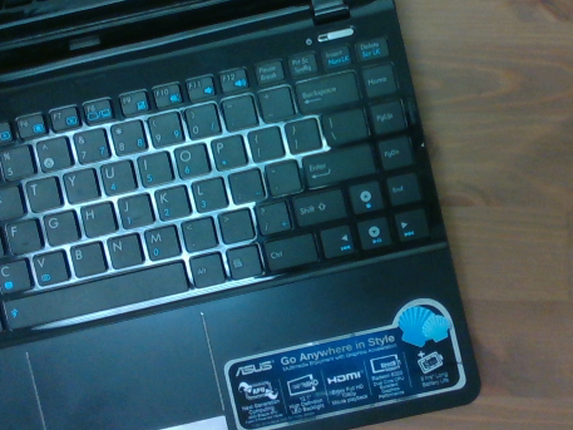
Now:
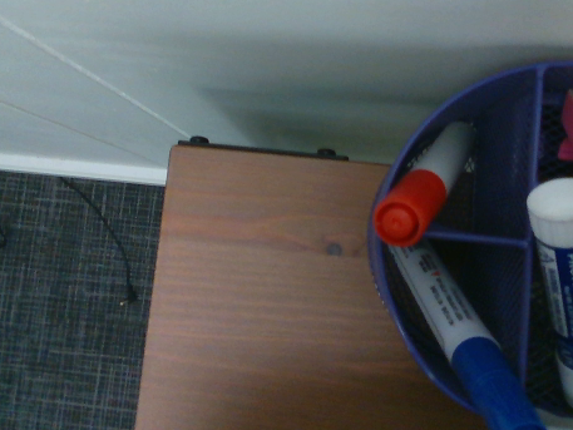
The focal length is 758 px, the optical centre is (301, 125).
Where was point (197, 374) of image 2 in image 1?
out of view
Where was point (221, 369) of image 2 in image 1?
out of view
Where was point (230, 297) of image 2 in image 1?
out of view
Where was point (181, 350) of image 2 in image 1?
out of view
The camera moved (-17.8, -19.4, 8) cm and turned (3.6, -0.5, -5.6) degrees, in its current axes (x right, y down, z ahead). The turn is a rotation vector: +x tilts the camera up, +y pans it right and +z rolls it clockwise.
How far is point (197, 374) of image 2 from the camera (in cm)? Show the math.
Same point in image 1: out of view, so can't triangulate
Depth ≈ 34.5 cm
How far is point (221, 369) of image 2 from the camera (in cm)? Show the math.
Same point in image 1: out of view, so can't triangulate
Depth ≈ 34.5 cm
